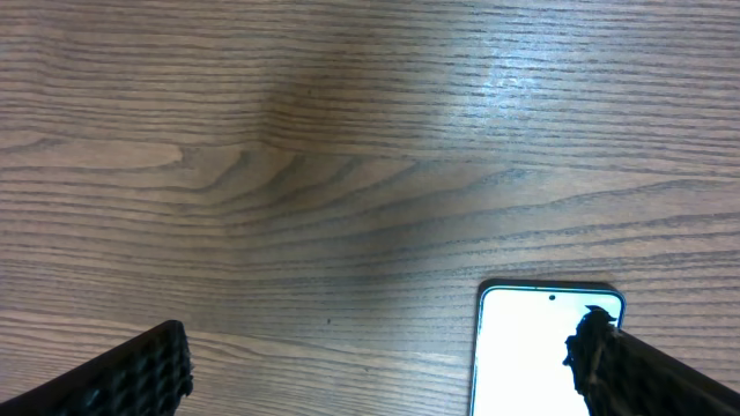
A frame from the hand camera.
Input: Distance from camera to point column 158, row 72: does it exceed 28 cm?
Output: No
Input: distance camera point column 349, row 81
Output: The depth is 19.1 cm.
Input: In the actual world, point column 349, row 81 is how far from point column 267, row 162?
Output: approx 6.3 cm
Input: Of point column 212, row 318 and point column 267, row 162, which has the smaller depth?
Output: That would be point column 267, row 162.
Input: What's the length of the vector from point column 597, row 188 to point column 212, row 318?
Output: I'd say 24.0 cm.
